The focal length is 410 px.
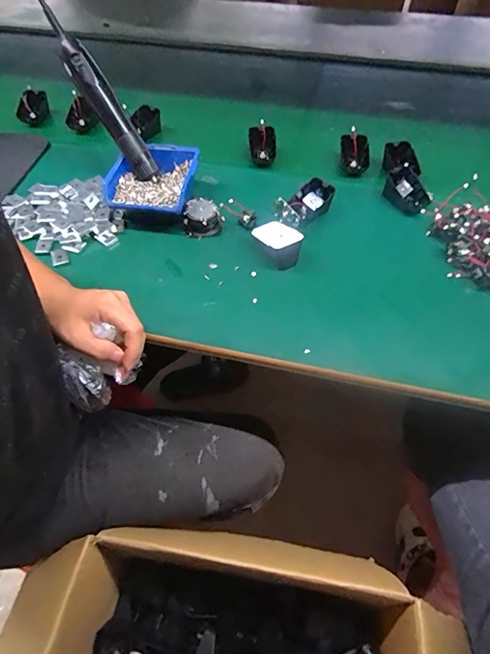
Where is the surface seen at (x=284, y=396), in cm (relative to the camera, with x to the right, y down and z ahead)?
(11.8, 20.7, 122.5)

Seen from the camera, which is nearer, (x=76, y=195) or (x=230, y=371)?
(x=76, y=195)

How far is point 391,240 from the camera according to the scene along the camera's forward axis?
0.590m

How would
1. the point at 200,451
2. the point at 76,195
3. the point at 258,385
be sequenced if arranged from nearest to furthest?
the point at 200,451 → the point at 76,195 → the point at 258,385

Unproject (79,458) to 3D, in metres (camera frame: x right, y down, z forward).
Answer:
(-0.214, 0.171, 0.533)

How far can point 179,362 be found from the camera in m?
1.310

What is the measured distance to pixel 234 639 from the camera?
53.8 centimetres

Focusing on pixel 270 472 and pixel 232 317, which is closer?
pixel 232 317

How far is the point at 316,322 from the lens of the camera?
0.498 metres

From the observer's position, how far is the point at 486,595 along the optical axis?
483 millimetres

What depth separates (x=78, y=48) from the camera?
548 millimetres

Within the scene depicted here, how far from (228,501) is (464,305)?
40.7 centimetres

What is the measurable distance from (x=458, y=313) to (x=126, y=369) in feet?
1.325

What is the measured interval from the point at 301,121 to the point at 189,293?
482 mm

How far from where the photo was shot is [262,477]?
578 mm

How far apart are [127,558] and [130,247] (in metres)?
0.441

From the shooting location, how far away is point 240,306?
19.96 inches

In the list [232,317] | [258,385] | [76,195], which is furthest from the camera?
[258,385]

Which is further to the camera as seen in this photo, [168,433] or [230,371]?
[230,371]

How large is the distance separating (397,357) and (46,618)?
45.9 centimetres

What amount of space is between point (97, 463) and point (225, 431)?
0.570ft

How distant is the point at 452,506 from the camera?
0.536 meters

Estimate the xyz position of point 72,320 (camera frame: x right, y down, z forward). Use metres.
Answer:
(-0.174, -0.006, 0.415)
